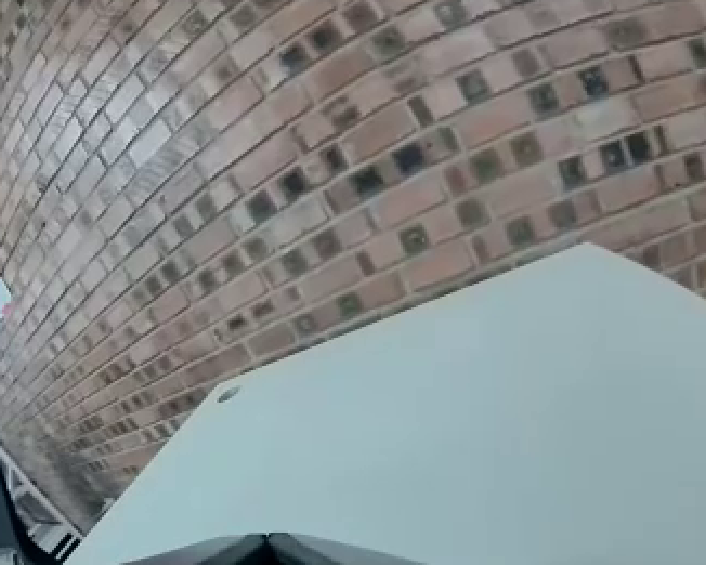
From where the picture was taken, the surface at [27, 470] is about 113 centimeters away.
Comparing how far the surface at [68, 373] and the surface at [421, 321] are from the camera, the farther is the surface at [68, 373].
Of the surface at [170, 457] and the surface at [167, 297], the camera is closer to the surface at [170, 457].
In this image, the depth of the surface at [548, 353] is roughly 31 centimeters.
